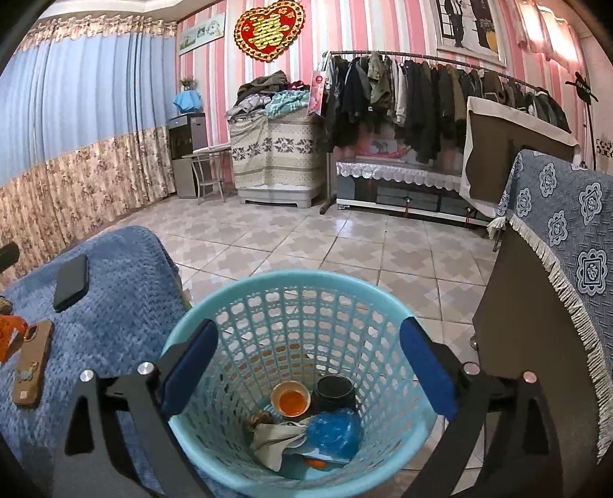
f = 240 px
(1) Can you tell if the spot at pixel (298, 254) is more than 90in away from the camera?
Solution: No
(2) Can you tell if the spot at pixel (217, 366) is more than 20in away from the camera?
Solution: No
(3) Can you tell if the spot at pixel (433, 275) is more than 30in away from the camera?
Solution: Yes
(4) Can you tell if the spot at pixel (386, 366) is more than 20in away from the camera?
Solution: No
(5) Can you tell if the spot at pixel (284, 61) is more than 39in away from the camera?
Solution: Yes
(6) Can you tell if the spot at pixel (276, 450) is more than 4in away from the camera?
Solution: Yes
